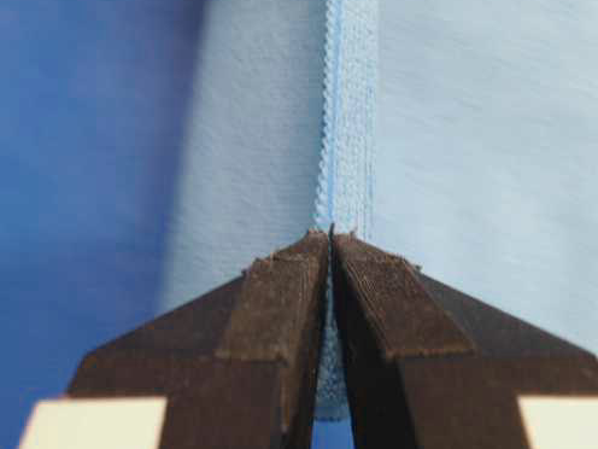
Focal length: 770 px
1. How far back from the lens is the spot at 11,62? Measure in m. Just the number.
0.231
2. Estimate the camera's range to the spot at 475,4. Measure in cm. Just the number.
23.5
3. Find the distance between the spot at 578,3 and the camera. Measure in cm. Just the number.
23.7
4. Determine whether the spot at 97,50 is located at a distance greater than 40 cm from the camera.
no
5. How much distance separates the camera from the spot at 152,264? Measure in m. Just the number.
0.218
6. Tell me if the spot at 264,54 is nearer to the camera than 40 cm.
yes
